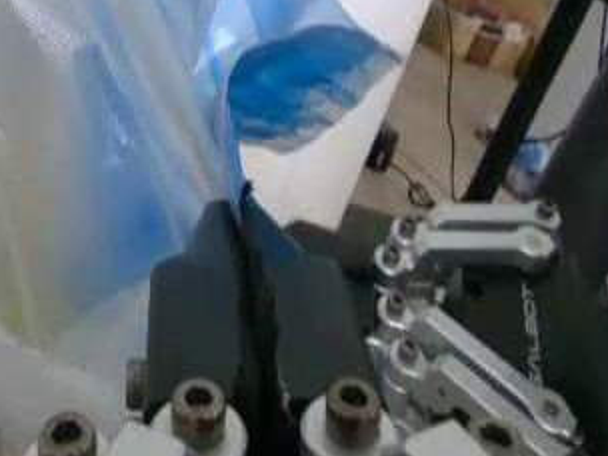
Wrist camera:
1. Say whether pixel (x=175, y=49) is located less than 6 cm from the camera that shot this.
nope
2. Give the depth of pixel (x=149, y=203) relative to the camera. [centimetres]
15.3 cm
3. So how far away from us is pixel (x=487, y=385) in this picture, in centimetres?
20.0 cm
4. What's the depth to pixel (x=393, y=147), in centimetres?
221.3 cm
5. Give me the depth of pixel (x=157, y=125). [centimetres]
15.1 cm
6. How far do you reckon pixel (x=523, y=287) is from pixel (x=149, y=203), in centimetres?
12.5 cm
